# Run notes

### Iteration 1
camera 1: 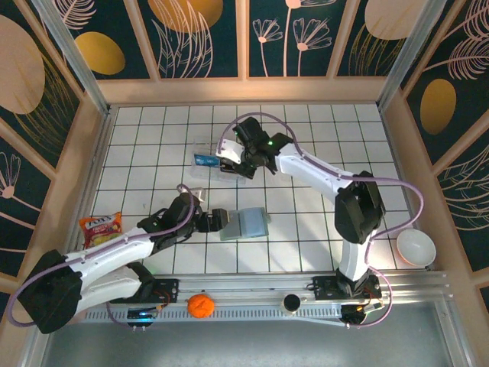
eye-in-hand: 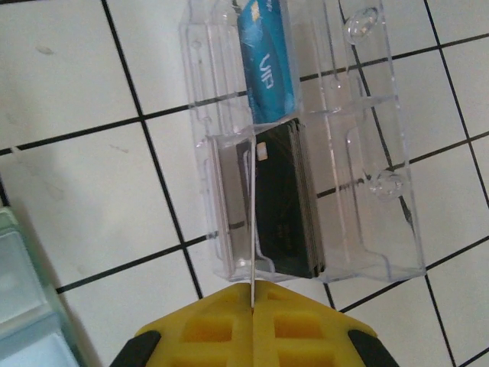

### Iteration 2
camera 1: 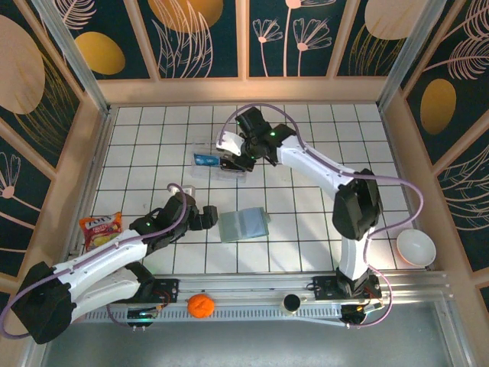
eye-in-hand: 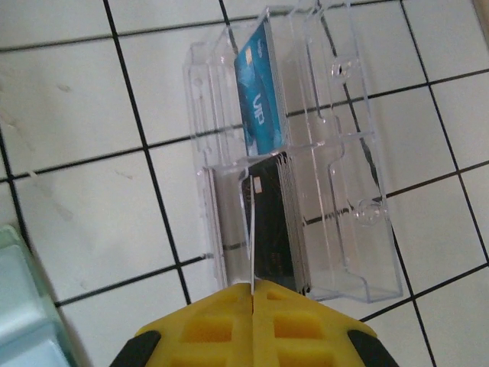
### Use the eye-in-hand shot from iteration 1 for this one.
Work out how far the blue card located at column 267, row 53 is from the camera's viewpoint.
approx. 19.2 centimetres

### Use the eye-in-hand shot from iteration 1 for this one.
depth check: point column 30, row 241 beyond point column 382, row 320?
no

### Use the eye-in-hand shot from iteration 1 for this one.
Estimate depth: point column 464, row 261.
approx. 29.2 centimetres

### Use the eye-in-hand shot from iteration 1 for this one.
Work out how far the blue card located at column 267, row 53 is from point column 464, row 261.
approx. 27.4 centimetres

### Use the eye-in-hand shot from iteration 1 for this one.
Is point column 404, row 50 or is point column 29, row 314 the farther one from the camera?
point column 404, row 50

